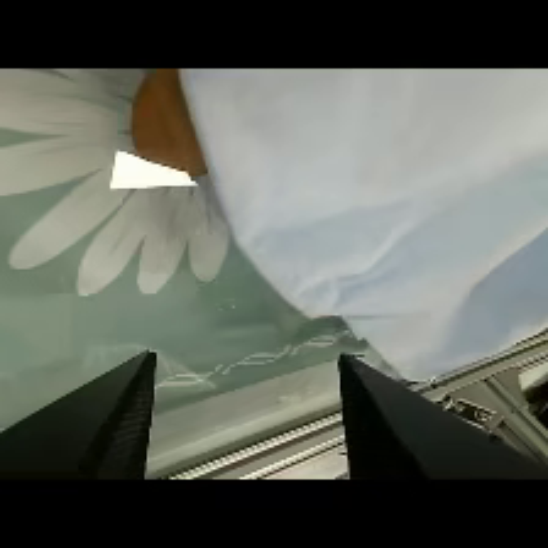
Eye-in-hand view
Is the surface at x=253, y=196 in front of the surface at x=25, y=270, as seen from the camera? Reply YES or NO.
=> NO
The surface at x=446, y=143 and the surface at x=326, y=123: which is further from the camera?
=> That would be the surface at x=446, y=143.
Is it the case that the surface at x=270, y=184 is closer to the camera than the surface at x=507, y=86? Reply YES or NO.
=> YES
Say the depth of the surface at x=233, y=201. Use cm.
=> Its depth is about 18.4 centimeters.
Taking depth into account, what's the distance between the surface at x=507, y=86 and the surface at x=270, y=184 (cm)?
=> It's about 10.6 centimeters.
